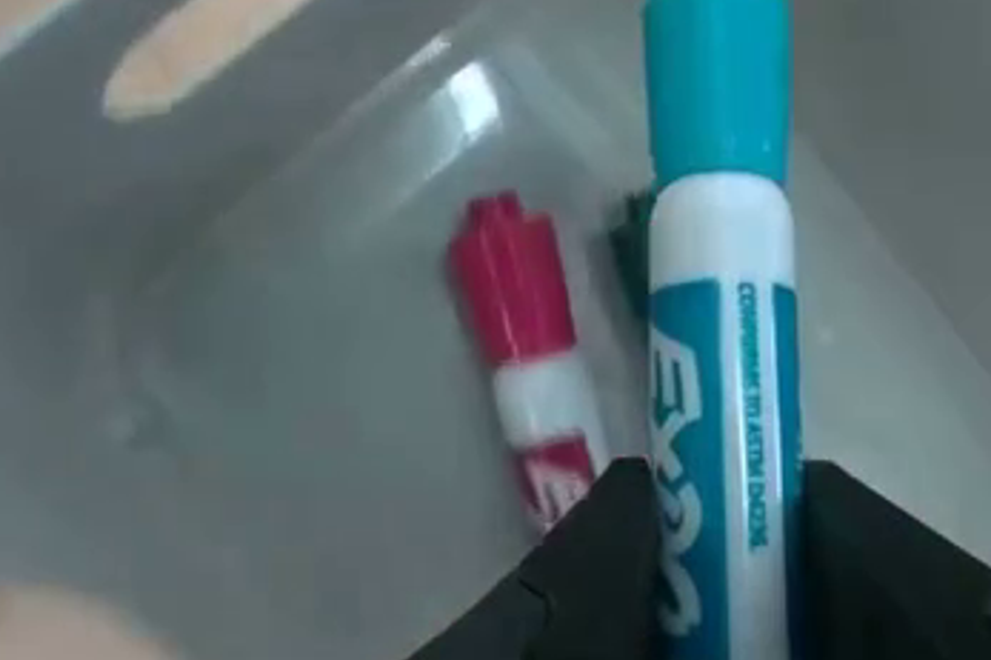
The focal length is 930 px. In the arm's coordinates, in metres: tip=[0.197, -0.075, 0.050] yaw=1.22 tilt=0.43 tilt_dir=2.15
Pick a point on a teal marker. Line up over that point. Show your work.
Teal marker: at (718, 301)
Going straight down, the gripper lands at: (726, 490)
Offset right in the image ≈ -0.006 m
Offset up in the image ≈ 0.022 m
Image right, in the arm's axes = (cos(yaw), sin(yaw)) = (cos(1.22), sin(1.22)) = (0.344, 0.939)
Image up, in the arm's axes = (-sin(yaw), cos(yaw)) = (-0.939, 0.344)
Move = offset right × image right + offset up × image up = -0.006 × (0.344, 0.939) + 0.022 × (-0.939, 0.344) = (-0.023, 0.002) m
Target = tip + move = (0.197, -0.075) + (-0.023, 0.002) = (0.174, -0.073) m
Distance to move = √((-0.023)² + 0.002²) = 0.023 m
Lined up before moving (within 0.02 m)? 0.023 ≥ 0.02, so no
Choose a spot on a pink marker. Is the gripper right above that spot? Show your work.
Pink marker: at (521, 358)
Going straight down, the gripper lands at: (726, 490)
Offset right in the image ≈ -0.017 m
Offset up in the image ≈ 0.013 m
Image right, in the arm's axes = (cos(yaw), sin(yaw)) = (cos(1.22), sin(1.22)) = (0.344, 0.939)
Image up, in the arm's axes = (-sin(yaw), cos(yaw)) = (-0.939, 0.344)
Move = offset right × image right + offset up × image up = -0.017 × (0.344, 0.939) + 0.013 × (-0.939, 0.344) = (-0.018, -0.011) m
Target = tip + move = (0.197, -0.075) + (-0.018, -0.011) = (0.179, -0.086) m
Distance to move = √((-0.018)² + (-0.011)²) = 0.021 m
Lined up (within 0.02 m)? 0.021 ≥ 0.02, so no
